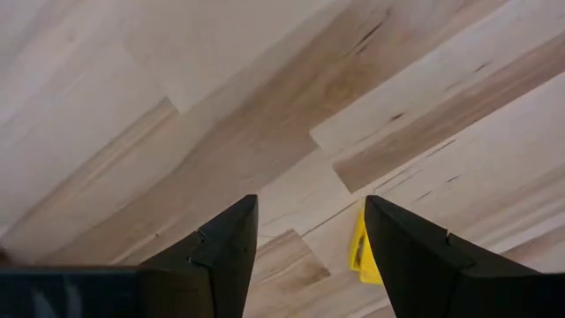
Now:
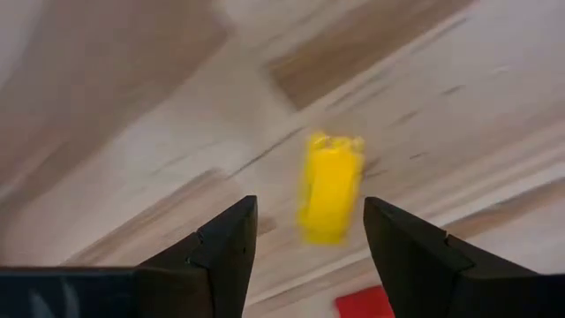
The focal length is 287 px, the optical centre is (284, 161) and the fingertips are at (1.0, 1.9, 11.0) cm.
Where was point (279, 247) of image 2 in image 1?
[332, 291]
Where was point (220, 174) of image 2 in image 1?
[295, 234]
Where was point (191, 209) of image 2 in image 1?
[268, 261]
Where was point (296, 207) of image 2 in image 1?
[347, 259]
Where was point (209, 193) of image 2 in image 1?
[284, 248]
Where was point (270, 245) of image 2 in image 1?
[324, 289]
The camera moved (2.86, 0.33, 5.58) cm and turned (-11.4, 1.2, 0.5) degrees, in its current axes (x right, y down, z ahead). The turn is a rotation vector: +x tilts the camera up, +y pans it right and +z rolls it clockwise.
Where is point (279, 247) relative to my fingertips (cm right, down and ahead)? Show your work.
Same point in image 1: (332, 291)
Lens distortion: small
Corrected for the turn = (332, 291) rotated by (11.4, -1.2, -0.5) degrees = (324, 226)
Disparity in x = 324 - 279 = 45 px
Pixels from centre = 324 - 284 = 40 px
Depth = (focal length * move right - pixels from centre * move ahead) / disparity = (287 * 2.86 - 40 * 5.58) / 45 = (820.82 - 223.2) / 45 = 597.62 / 45 = 13.3 cm
Right of the camera = (x - centre x) * depth / focal length = (279 - 284) * 13.3 / 287 = -0.2 cm
Down from the camera = (y - centre y) * depth / focal length = (247 - 161) * 13.3 / 287 = 4.0 cm
From the fingertips = (right, down, depth) - fingertips = (-0.2, 4.0, 13.3) - (1.0, 1.9, 11.0) = (-1.2, 2.1, 2.3) cm
Between the fingers? no
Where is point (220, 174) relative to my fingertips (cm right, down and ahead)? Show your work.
Same point in image 1: (295, 234)
Lens distortion: small
Corrected for the turn = (295, 234) rotated by (11.4, -1.2, -0.5) degrees = (289, 175)
Disparity in x = 289 - 220 = 69 px
Pixels from centre = 289 - 284 = 5 px
Depth = (focal length * move right - pixels from centre * move ahead) / disparity = (287 * 2.86 - 5 * 5.58) / 69 = (820.82 - 27.9) / 69 = 792.92 / 69 = 11.5 cm
Right of the camera = (x - centre x) * depth / focal length = (220 - 284) * 11.5 / 287 = -2.6 cm
Down from the camera = (y - centre y) * depth / focal length = (174 - 161) * 11.5 / 287 = 0.5 cm
From the fingertips = (right, down, depth) - fingertips = (-2.6, 0.5, 11.5) - (1.0, 1.9, 11.0) = (-3.6, -1.4, 0.5) cm
Between the fingers? maybe
